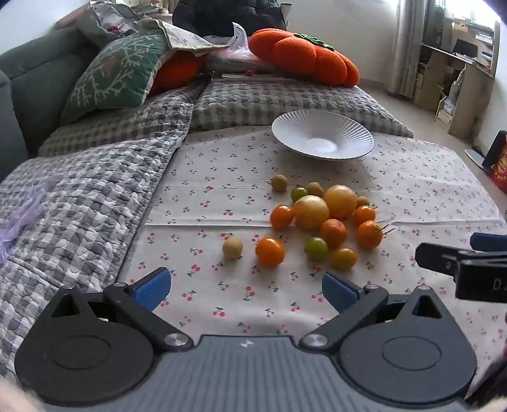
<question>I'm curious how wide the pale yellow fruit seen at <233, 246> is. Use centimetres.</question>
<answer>2.4</answer>
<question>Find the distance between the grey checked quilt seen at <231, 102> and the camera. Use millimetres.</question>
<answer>503</answer>
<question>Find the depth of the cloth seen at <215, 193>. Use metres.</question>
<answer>0.386</answer>
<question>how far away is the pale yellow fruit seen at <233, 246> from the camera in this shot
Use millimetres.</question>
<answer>284</answer>
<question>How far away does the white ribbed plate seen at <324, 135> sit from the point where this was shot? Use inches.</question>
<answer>17.8</answer>
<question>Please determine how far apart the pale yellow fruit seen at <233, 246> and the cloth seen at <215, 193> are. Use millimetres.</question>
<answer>131</answer>
